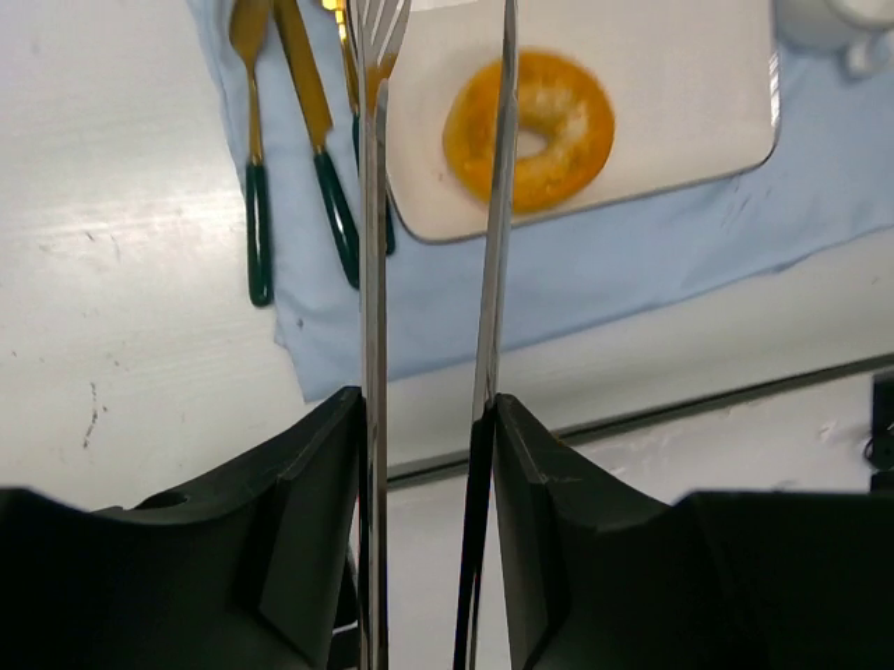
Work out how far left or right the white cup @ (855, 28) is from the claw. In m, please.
0.249 m to the right
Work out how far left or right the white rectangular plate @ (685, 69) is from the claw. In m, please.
0.151 m to the right
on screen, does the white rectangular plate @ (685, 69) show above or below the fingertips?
Above
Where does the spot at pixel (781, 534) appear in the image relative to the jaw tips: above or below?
Below
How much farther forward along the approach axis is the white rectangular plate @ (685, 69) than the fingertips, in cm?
About 26.2 cm
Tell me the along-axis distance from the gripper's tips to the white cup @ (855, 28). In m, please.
About 0.272 m
